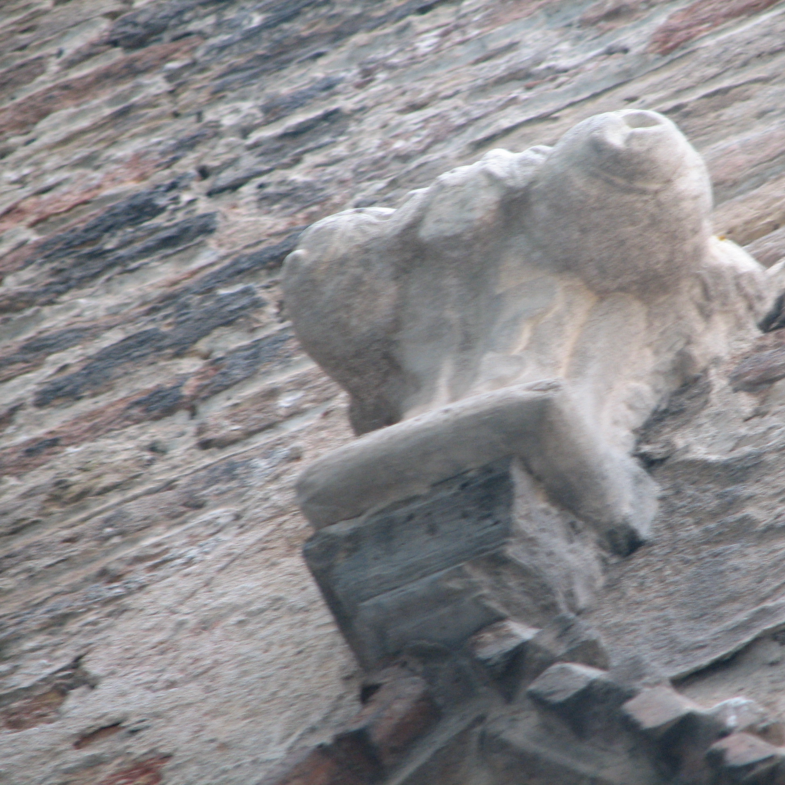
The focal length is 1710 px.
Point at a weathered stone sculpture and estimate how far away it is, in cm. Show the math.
Position in the image: (506, 375)
Opposite edges: (355, 647), (660, 115)
Span in pixels = √((660 - 355)² + (647 - 115)²) = 613 px
Real span ≈ 58.9 cm
Distance = focal length × real span / span in pixels = 1710 × 58.9 / 613 = 164.3 cm
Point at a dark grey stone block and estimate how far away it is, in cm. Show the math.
Position in the image: (454, 563)
Opposite edges: (320, 588), (592, 538)
Span in pixels = √((592 - 320)² + (588 - 538)²) = 277 px
Real span ≈ 24.3 cm
Distance = focal length × real span / span in pixels = 1710 × 24.3 / 277 = 150.0 cm
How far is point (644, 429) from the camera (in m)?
1.676
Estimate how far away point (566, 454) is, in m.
1.519
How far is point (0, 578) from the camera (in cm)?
207.5
